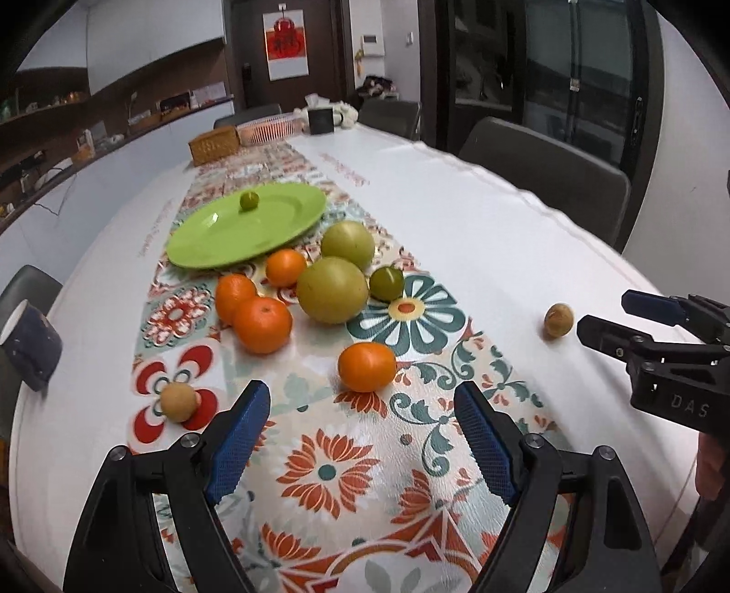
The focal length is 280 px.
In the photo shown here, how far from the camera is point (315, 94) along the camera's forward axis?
6.026 feet

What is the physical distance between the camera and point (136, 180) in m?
1.313

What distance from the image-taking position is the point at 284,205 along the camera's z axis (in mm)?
361

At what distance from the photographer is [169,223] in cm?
39.8

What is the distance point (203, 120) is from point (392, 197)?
5.919ft

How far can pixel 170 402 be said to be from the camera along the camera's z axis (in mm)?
144

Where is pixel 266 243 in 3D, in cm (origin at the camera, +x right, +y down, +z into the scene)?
(-10.2, -7.2, 28.2)

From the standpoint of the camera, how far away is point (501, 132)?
42.9 cm

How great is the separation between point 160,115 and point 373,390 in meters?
2.245

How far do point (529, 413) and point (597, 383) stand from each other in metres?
0.076

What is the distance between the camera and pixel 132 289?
26.9 centimetres

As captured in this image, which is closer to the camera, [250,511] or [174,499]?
[174,499]

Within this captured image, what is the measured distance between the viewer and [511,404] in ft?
0.512

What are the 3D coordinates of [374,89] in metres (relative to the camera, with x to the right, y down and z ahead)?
(0.097, -1.655, 1.626)

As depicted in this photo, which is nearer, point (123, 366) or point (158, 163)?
point (123, 366)

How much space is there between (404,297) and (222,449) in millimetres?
184

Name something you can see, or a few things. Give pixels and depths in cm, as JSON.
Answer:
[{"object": "green plate", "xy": [219, 247], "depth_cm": 30.2}, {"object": "patterned runner", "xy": [329, 456], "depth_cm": 14.3}, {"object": "oranges", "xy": [263, 324], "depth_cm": 17.6}]

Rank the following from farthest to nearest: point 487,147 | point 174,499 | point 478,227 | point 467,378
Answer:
1. point 487,147
2. point 478,227
3. point 467,378
4. point 174,499
